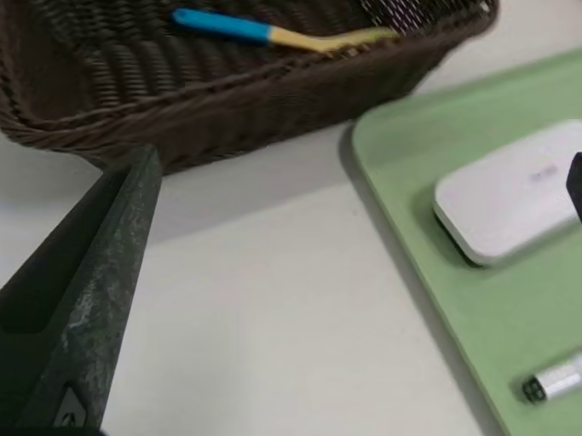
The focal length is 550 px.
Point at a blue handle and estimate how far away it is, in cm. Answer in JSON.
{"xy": [205, 21], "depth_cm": 42.2}
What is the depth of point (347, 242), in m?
0.347
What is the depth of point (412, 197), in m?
0.363
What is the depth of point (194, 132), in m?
0.327
